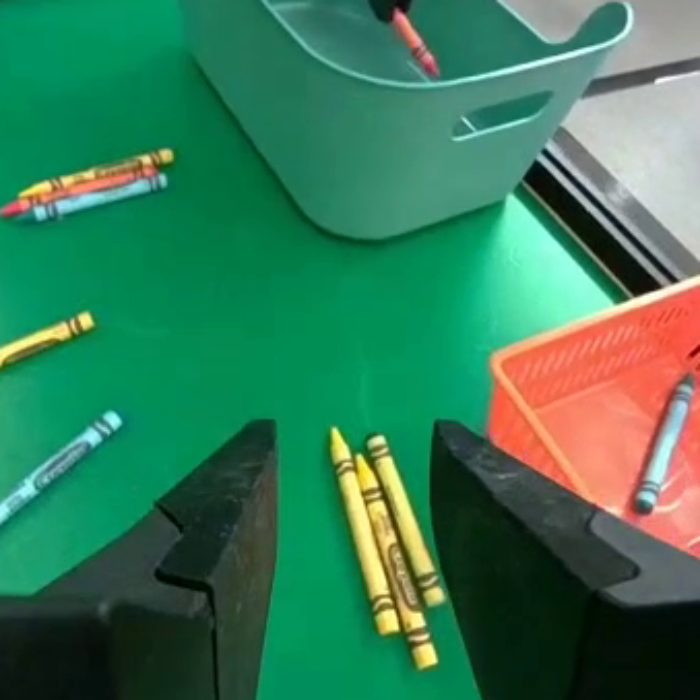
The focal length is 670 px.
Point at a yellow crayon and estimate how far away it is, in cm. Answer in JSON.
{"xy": [387, 544], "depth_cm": 28.3}
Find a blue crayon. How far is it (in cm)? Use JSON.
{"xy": [104, 428], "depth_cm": 30.1}
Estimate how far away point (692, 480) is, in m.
0.32
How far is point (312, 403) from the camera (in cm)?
32.6
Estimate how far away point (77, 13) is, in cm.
49.5
